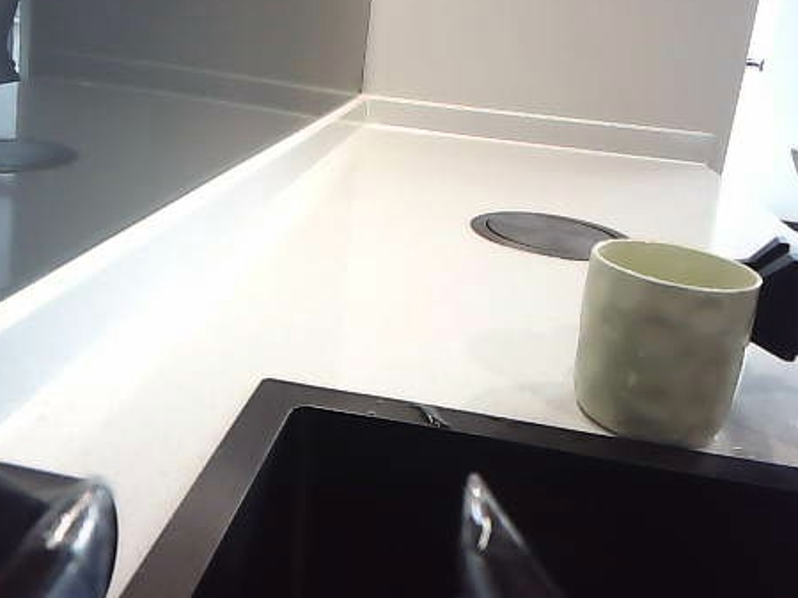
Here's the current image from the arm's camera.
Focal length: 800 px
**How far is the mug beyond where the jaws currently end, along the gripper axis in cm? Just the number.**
27

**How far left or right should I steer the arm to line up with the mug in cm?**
17 to the right

